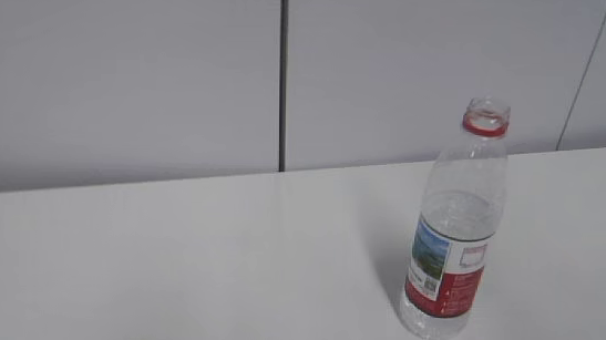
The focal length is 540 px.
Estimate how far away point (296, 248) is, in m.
0.58
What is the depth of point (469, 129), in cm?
38.0
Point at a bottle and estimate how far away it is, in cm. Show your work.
Position in the image: (464, 195)
Endpoints: (422, 207), (496, 230)
Size in the image = √((496 − 422)² + (230 − 207)²) = 77 px
Real size ≈ 5.8 cm
Distance from the camera = focal length × real size ÷ size in the image = 540 × 5.8 ÷ 77 = 40.7 cm
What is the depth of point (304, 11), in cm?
58.2
